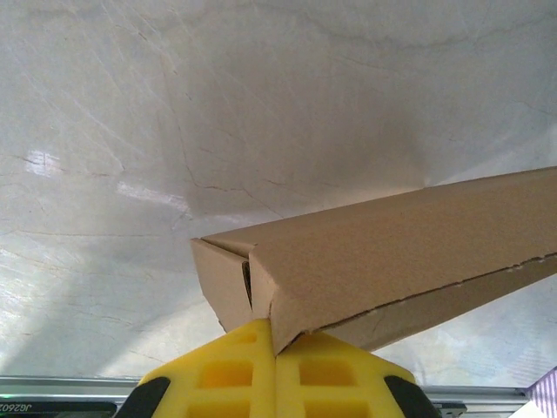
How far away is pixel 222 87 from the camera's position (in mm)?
206

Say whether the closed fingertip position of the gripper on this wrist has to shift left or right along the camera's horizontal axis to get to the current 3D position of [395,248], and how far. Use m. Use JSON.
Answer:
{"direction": "right", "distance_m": 0.032}

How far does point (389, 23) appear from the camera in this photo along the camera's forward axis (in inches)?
8.29

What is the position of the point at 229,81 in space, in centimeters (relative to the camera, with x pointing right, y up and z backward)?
(-2.7, 7.8, -20.6)

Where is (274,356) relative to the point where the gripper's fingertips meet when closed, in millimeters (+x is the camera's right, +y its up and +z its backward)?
(-1, 5, 22)

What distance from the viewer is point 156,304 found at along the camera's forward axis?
0.955ft

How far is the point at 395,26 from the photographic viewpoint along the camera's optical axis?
0.213m

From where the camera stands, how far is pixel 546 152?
1.024 feet

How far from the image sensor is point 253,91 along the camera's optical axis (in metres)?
0.213

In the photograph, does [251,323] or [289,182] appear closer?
[251,323]

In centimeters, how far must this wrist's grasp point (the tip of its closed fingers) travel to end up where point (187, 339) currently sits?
26.4

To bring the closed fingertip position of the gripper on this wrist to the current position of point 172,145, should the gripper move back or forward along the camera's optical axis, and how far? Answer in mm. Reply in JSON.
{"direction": "forward", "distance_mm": 126}

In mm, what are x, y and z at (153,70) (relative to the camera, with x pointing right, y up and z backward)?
(-68, 79, -192)

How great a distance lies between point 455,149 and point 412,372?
363 mm

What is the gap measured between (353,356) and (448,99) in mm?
243

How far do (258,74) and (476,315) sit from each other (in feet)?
1.420

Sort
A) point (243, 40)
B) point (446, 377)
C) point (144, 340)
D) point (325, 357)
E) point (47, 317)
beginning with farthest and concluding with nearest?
point (446, 377), point (144, 340), point (47, 317), point (243, 40), point (325, 357)

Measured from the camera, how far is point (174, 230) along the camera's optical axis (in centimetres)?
25.4

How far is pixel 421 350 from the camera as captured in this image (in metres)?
0.466

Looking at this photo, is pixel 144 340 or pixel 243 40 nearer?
pixel 243 40

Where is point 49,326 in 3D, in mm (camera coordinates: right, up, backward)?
(-182, -94, -274)

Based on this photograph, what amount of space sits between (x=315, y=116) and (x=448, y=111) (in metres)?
0.109

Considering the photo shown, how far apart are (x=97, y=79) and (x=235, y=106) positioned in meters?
0.079

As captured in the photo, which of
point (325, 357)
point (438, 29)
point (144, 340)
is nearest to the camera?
point (325, 357)

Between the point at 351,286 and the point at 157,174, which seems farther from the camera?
the point at 157,174

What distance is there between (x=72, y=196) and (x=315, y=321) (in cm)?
20.6

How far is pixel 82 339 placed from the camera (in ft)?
0.957
